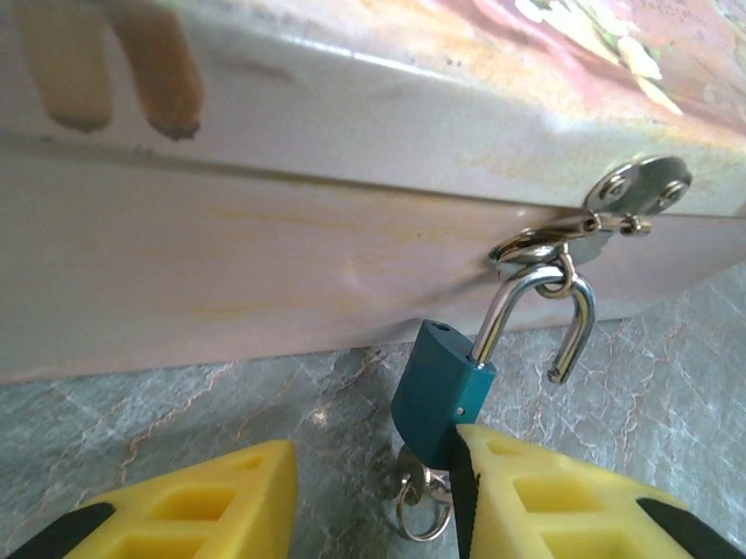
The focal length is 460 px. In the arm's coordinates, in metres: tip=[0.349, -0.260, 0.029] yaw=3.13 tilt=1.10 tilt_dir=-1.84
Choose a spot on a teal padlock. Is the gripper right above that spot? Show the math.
Teal padlock: at (441, 396)
Going straight down, the gripper lands at: (338, 467)
Error right in the picture ≈ 0.009 m
Error up in the picture ≈ 0.009 m
Picture right, in the arm's axes = (cos(yaw), sin(yaw)) = (cos(3.13), sin(3.13)) = (-1.000, 0.012)
Picture up, in the arm's axes = (-sin(yaw), cos(yaw)) = (-0.012, -1.000)
Move = error right * picture right + error up * picture up = 0.009 * (-1.000, 0.012) + 0.009 * (-0.012, -1.000) = (-0.009, -0.009) m
Target = tip + move = (0.349, -0.260) + (-0.009, -0.009) = (0.340, -0.269) m
Distance to move = sqrt((-0.009)^2 + (-0.009)^2) = 0.013 m
Lined up (within 0.02 m)? 0.013 < 0.02, so yes
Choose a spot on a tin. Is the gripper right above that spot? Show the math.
Tin: at (291, 256)
Going straight down, the gripper lands at: (338, 467)
Error right in the picture ≈ -0.029 m
Error up in the picture ≈ 0.021 m
Picture right, in the arm's axes = (cos(yaw), sin(yaw)) = (cos(3.13), sin(3.13)) = (-1.000, 0.012)
Picture up, in the arm's axes = (-sin(yaw), cos(yaw)) = (-0.012, -1.000)
Move = error right * picture right + error up * picture up = -0.029 * (-1.000, 0.012) + 0.021 * (-0.012, -1.000) = (0.029, -0.021) m
Target = tip + move = (0.349, -0.260) + (0.029, -0.021) = (0.378, -0.281) m
Distance to move = sqrt(0.029^2 + (-0.021)^2) = 0.036 m
Lined up (within 0.02 m)? 0.036 >= 0.02, so no
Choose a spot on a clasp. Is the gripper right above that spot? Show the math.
Clasp: at (548, 239)
Going straight down, the gripper lands at: (338, 467)
Error right in the picture ≈ 0.013 m
Error up in the picture ≈ 0.028 m
Picture right, in the arm's axes = (cos(yaw), sin(yaw)) = (cos(3.13), sin(3.13)) = (-1.000, 0.012)
Picture up, in the arm's axes = (-sin(yaw), cos(yaw)) = (-0.012, -1.000)
Move = error right * picture right + error up * picture up = 0.013 * (-1.000, 0.012) + 0.028 * (-0.012, -1.000) = (-0.013, -0.028) m
Target = tip + move = (0.349, -0.260) + (-0.013, -0.028) = (0.336, -0.288) m
Distance to move = sqrt((-0.013)^2 + (-0.028)^2) = 0.031 m
Lined up (within 0.02 m)? 0.031 >= 0.02, so no
